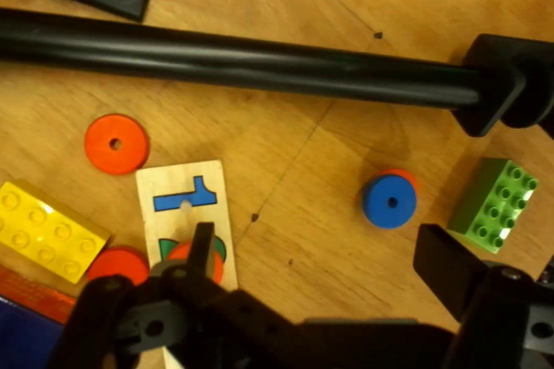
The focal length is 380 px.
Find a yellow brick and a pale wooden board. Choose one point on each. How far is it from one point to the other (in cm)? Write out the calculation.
Yellow brick: at (29, 221), depth ~ 20.7 cm
Pale wooden board: at (165, 180), depth ~ 22.8 cm
Gap in the image plane ~ 7.4 cm
Depth gap = 22.8 - 20.7 = 2.1 cm
Distance = sqrt(gap in the image plane**2 + depth gap**2) = sqrt(7.4**2 + 2.1**2) = 7.7 cm
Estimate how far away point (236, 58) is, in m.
0.194
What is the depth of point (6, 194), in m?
0.204
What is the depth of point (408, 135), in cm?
26.8
